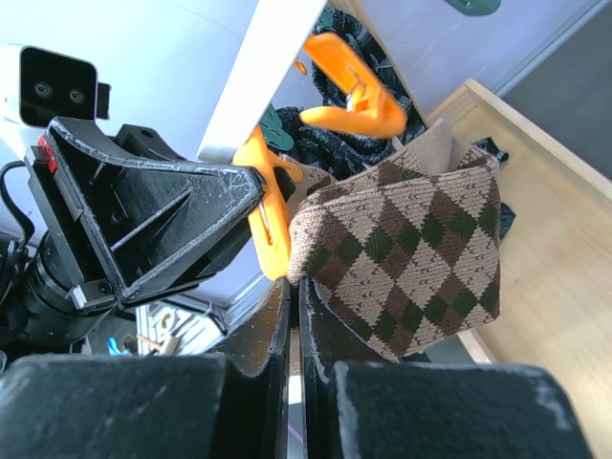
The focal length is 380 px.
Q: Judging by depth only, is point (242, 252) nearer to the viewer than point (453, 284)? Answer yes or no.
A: No
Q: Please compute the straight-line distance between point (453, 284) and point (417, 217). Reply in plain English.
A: The distance of point (453, 284) from point (417, 217) is about 3.6 centimetres.
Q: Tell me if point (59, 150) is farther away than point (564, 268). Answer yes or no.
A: No
